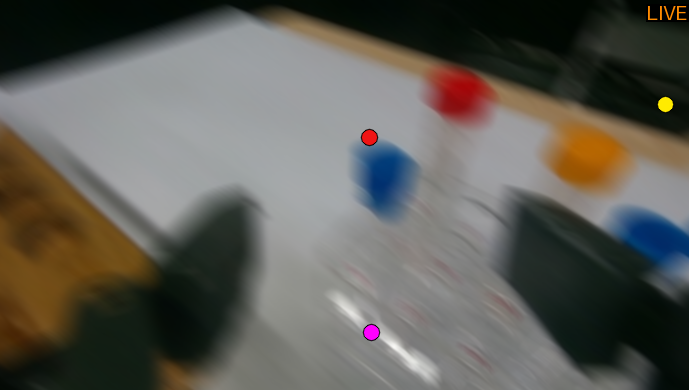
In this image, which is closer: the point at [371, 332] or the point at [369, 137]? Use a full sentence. Between the point at [371, 332] and the point at [369, 137], the one closer to the camera is the point at [371, 332].
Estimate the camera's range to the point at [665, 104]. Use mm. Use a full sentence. In camera coordinates, the point at [665, 104] has a depth of 1574 millimetres.
